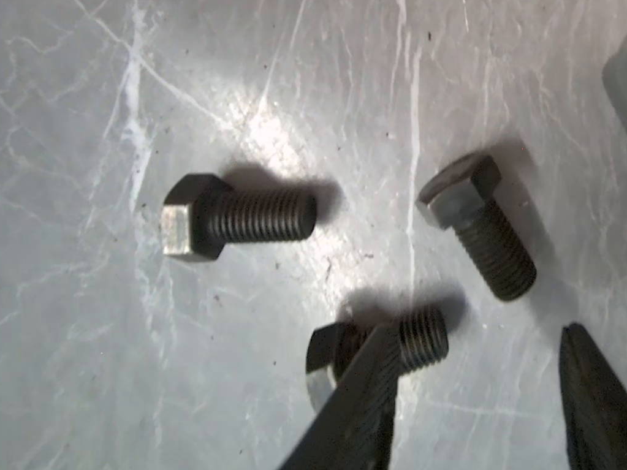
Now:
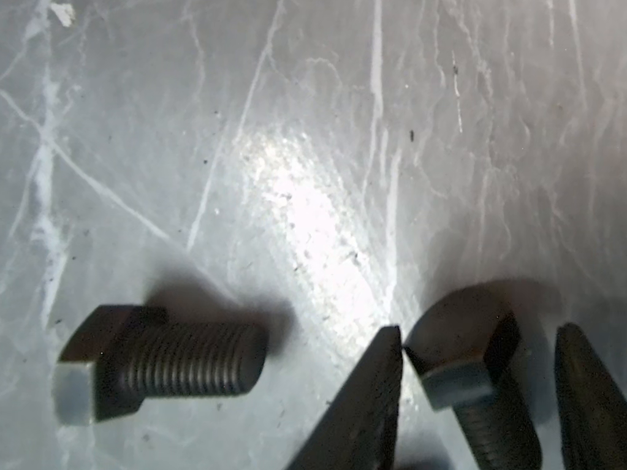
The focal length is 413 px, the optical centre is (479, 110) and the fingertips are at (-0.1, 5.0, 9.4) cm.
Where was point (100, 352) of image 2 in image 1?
[193, 199]
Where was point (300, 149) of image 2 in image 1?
[341, 52]
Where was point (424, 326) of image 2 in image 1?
[436, 178]
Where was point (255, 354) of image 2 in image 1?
[309, 212]
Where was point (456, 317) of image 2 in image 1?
[458, 166]
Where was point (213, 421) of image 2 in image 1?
[272, 279]
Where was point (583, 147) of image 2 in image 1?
[562, 38]
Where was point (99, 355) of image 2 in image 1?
[193, 201]
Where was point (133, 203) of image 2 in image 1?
[206, 103]
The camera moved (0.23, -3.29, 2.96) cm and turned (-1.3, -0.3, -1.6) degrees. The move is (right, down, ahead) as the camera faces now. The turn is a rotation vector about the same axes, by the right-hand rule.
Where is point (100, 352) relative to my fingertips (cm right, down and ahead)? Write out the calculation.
Same point in image 1: (193, 199)
Lens distortion: small
With the camera's turn undone = (193, 199) rotated by (1.3, 0.3, 1.6) degrees = (195, 181)
Parallax in y = 181 - 352 = -171 px
Pixels from centre = 181 - 110 = 71 px
Depth = (focal length * move down - pixels from centre * move ahead) / parallax = (413 * (-3.29) - 71 * 2.96) / (-171) = (-1358.77 - 210.16) / (-171) = -1568.93 / (-171) = 9.2 cm
Right of the camera ≈ -8.4 cm
Down from the camera ≈ 5.0 cm
From the fingertips = (right, down, depth) - fingertips = (-8.4, 5.0, 9.2) - (-0.1, 5.0, 9.4) = (-8.3, 0.0, -0.2) cm
If I closed now, would that point be between the fingertips? no
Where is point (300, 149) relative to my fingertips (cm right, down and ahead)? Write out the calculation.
Same point in image 1: (341, 52)
Lens distortion: small
With the camera's turn undone = (341, 52) rotated by (1.3, 0.3, 1.6) degrees = (345, 39)
Parallax in y = 39 - 149 = -110 px
Pixels from centre = 39 - 110 = -71 px
Depth = (focal length * move down - pixels from centre * move ahead) / parallax = (413 * (-3.29) - (-71) * 2.96) / (-110) = (-1358.77 - (-210.16)) / (-110) = -1148.61 / (-110) = 10.4 cm
Right of the camera = (x - centre x) * depth / focal length = (300 - 479) * 10.4 / 413 = -4.5 cm
Down from the camera = (y - centre y) * depth / focal length = (149 - 110) * 10.4 / 413 = 1.0 cm
From the fingertips = (right, down, depth) - fingertips = (-4.5, 1.0, 10.4) - (-0.1, 5.0, 9.4) = (-4.4, -4.0, 1.0) cm
If I closed now, would that point be between the fingertips? no
